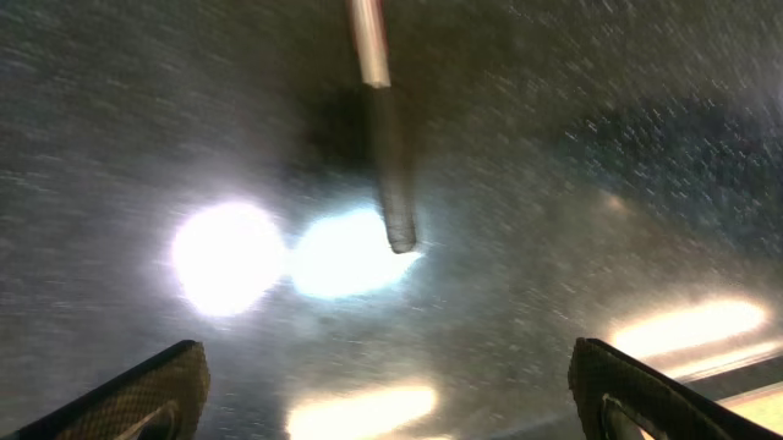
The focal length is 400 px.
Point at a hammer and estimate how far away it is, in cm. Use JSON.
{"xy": [392, 171], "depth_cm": 19.4}
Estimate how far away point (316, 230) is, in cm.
19.7
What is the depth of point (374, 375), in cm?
22.3
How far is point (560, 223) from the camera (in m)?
0.214
